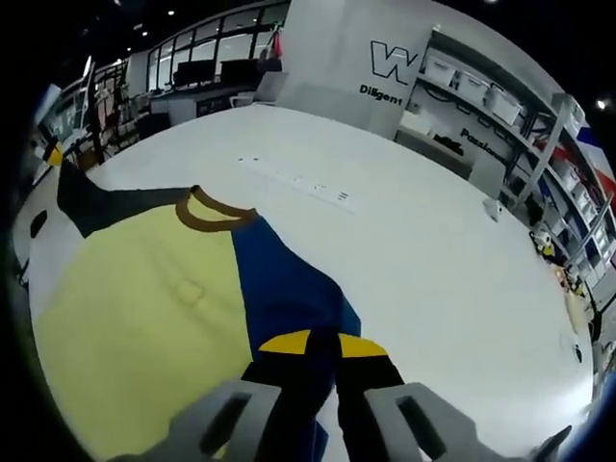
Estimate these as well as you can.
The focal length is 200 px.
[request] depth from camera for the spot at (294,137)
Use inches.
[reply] Around 20.6 inches
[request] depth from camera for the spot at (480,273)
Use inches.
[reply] Around 11.2 inches
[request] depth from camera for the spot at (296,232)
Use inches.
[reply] Around 10.4 inches
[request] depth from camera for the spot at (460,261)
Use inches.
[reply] Around 11.6 inches
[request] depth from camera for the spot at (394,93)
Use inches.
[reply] Around 69.7 inches
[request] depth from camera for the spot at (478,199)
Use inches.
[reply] Around 22.3 inches
